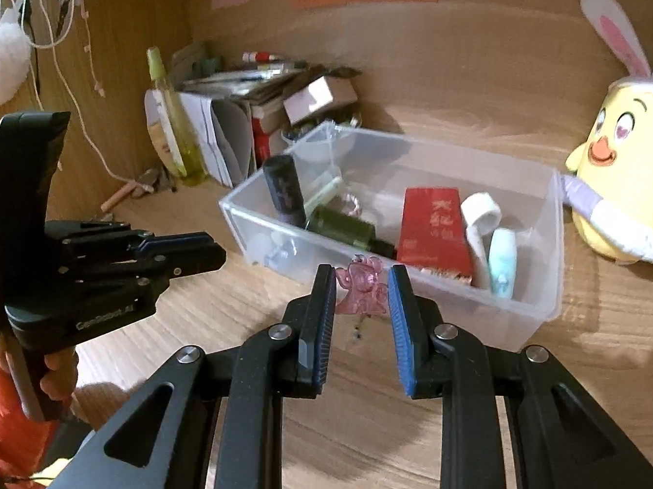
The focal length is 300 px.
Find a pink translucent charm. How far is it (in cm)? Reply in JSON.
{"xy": [367, 294], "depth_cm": 12.3}
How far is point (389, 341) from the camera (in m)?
0.207
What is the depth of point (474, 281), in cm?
20.6
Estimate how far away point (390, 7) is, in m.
0.314
